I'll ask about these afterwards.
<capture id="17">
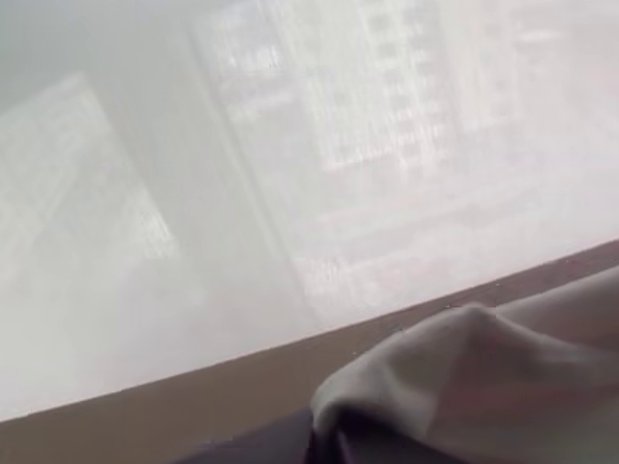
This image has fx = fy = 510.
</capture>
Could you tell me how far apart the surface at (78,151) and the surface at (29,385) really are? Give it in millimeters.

about 282mm

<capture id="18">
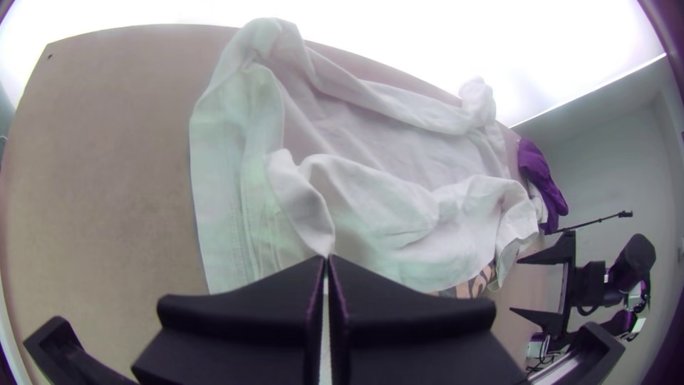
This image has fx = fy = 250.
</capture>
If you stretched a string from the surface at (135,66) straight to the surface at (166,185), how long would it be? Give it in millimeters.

about 123mm

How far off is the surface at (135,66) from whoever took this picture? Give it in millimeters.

about 147mm

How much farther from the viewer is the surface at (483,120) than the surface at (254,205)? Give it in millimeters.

about 195mm

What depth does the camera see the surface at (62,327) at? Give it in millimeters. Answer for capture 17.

about 445mm

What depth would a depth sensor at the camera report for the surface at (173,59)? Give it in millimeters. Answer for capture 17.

about 343mm

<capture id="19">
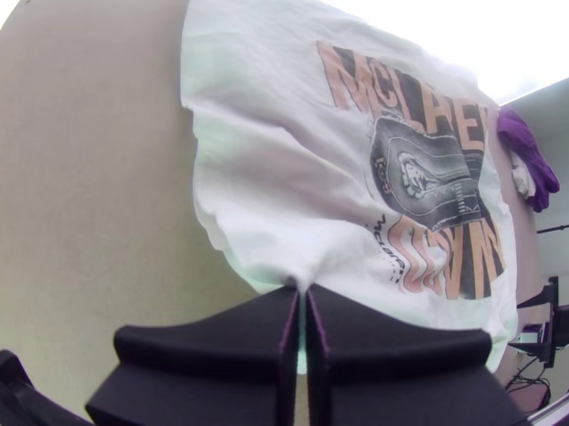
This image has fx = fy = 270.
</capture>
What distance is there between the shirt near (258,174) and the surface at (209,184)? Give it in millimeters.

about 36mm

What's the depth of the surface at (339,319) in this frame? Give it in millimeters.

about 60mm

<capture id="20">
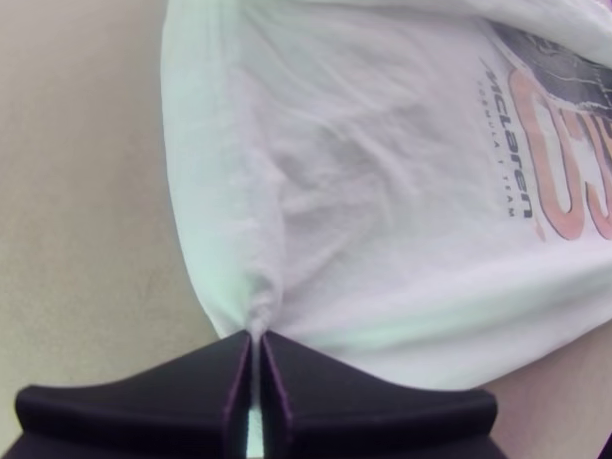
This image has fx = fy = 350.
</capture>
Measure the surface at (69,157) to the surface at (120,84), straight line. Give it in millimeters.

about 41mm

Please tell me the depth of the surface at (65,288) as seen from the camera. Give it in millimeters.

about 112mm

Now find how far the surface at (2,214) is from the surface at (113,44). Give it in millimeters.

about 98mm

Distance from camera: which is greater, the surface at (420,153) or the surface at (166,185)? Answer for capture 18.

the surface at (420,153)

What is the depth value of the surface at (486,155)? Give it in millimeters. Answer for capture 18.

about 385mm

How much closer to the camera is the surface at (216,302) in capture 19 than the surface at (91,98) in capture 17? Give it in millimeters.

163mm

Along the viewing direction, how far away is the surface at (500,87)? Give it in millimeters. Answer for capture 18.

about 621mm

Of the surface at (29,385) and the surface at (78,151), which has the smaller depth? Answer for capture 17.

the surface at (78,151)

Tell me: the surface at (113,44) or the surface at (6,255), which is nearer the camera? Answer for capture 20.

the surface at (6,255)

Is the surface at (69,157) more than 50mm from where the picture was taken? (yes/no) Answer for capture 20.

yes

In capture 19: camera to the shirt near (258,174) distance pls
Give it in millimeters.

about 198mm

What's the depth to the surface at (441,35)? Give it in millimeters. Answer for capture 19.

about 532mm

